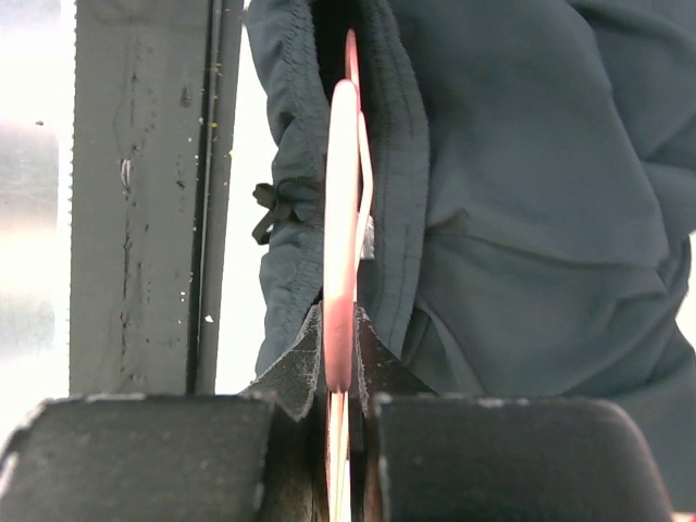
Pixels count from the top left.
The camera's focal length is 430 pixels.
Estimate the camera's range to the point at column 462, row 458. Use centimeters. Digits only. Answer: 3
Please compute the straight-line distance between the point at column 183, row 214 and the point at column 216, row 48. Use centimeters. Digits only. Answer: 14
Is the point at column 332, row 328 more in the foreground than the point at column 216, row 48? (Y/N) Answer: Y
